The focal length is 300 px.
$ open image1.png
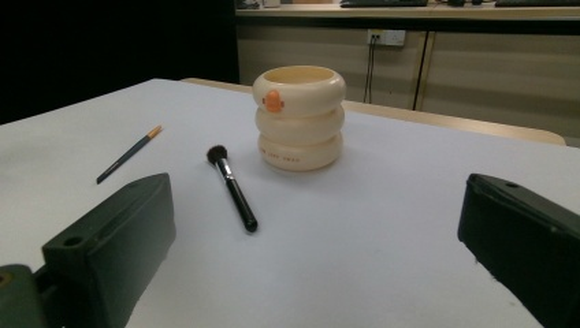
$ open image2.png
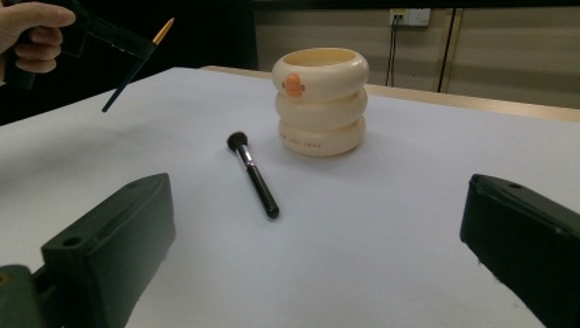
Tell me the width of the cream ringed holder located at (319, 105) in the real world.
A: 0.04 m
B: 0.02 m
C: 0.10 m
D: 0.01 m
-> C
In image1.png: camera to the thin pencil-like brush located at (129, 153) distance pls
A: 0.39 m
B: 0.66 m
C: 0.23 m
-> A
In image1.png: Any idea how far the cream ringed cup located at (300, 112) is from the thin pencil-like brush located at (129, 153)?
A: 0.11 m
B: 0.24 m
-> B
